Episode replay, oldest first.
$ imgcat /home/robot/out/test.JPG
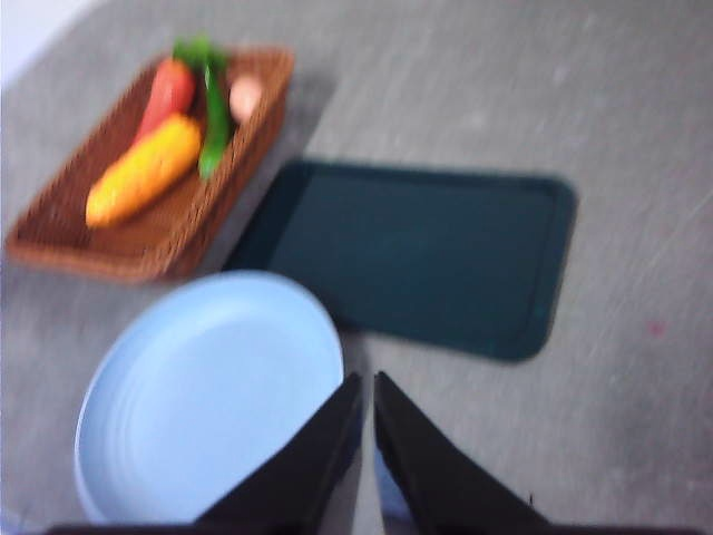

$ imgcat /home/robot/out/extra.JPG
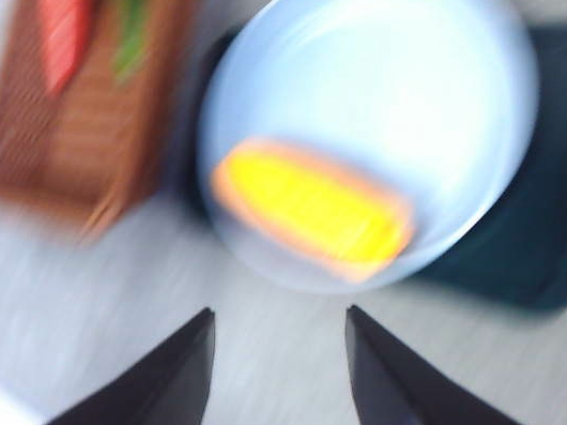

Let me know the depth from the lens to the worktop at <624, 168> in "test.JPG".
0.384 m
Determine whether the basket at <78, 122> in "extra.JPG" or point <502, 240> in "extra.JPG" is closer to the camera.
Point <502, 240> in "extra.JPG"
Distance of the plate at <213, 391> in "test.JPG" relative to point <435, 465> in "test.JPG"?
0.323 m
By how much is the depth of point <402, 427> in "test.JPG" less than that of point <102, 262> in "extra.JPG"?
0.319 m
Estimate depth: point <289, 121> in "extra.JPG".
0.334 m
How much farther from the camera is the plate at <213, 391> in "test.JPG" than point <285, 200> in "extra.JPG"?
0.085 m
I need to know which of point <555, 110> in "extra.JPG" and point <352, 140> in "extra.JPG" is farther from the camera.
Point <352, 140> in "extra.JPG"
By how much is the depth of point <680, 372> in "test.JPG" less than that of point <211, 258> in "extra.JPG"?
0.060 m
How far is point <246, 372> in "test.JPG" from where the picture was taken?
0.371 m
